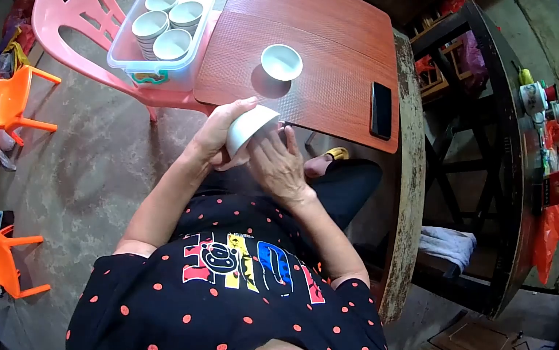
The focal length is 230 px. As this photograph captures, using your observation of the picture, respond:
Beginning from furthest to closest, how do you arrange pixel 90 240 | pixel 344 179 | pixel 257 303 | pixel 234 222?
pixel 90 240 > pixel 344 179 > pixel 234 222 > pixel 257 303

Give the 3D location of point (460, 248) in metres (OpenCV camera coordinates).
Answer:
(0.649, 0.260, 0.570)

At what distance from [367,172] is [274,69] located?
351 mm

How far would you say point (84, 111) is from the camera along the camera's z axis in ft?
2.681

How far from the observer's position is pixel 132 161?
35.52 inches

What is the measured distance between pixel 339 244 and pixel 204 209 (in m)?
0.266

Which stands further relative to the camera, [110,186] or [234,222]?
[110,186]

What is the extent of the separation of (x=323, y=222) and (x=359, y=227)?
855 mm

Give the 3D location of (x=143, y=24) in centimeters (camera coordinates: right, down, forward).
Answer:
(-34.6, -39.2, 40.4)

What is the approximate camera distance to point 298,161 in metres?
0.385

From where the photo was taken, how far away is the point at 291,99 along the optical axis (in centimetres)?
51.9

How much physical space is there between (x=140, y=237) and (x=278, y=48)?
1.613 feet

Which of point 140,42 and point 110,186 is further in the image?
point 110,186

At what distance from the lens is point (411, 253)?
642 mm

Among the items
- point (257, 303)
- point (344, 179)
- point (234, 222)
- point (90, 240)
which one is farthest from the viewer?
point (90, 240)

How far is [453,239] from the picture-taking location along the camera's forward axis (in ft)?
2.106

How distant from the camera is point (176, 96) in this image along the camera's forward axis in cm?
57.0

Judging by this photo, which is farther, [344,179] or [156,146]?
[156,146]

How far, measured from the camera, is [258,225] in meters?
0.416

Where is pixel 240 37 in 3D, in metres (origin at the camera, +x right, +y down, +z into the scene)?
(-0.094, -0.358, 0.500)

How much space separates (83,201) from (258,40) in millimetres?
1094

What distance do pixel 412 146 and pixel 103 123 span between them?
4.476 feet

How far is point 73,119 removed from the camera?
801 millimetres
